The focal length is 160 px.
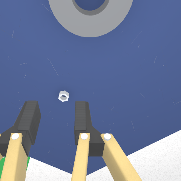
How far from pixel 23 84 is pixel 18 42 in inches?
2.25

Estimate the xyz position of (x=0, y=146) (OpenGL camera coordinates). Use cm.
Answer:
(-5.9, -3.7, -10.3)

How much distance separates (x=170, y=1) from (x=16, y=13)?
14.6 cm

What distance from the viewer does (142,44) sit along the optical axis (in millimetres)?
178

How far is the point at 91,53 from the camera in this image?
0.18 metres

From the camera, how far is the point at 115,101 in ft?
0.75

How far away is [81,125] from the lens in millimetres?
112

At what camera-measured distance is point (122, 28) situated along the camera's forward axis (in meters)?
0.17

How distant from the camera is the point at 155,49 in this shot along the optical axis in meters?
0.18

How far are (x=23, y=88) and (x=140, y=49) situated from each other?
15.3 cm

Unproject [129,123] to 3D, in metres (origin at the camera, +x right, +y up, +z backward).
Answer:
(0.062, -0.053, -0.260)

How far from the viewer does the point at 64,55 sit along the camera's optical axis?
18.2cm

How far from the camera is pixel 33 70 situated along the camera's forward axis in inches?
7.56

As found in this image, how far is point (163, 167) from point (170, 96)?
2024 millimetres

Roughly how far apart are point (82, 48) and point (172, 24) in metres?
0.09

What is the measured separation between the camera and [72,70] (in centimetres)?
19.5

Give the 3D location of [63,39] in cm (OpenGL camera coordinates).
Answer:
(-2.9, 5.4, -17.1)
